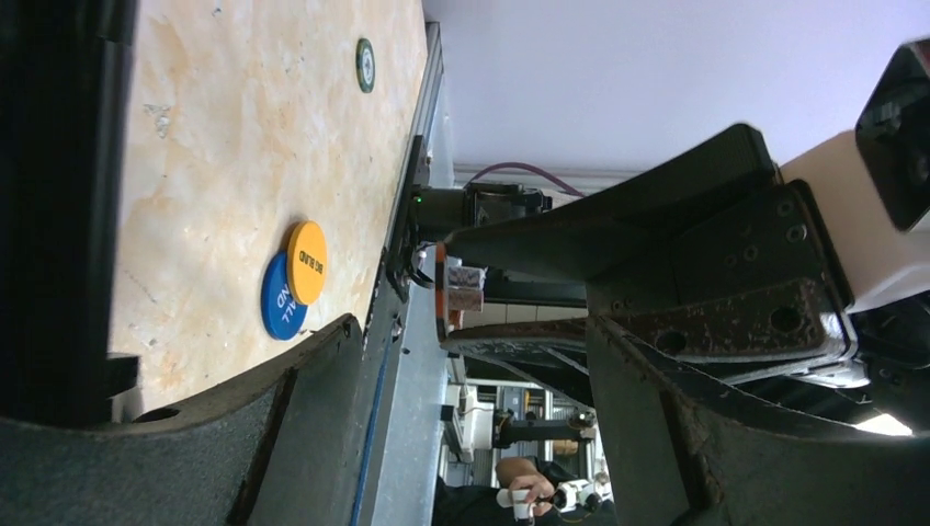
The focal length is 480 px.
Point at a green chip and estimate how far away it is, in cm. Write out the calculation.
Position in the image: (363, 49)
Edge pixels: (365, 38), (365, 92)
Size in pixels = 92 - 38 = 54 px
Actual size ≈ 4.0 cm
Depth = focal length * actual size / size in pixels = 480 * 4.0 / 54 = 35.6 cm
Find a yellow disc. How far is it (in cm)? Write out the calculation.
Position in the image: (308, 262)
Edge pixels: (307, 221), (307, 304)
Size in pixels = 304 - 221 = 83 px
Actual size ≈ 4.6 cm
Depth = focal length * actual size / size in pixels = 480 * 4.6 / 83 = 26.6 cm
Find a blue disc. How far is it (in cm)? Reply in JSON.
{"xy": [282, 311], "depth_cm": 24.7}
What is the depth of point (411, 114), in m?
0.55
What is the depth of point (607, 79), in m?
0.74
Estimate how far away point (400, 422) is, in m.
0.54
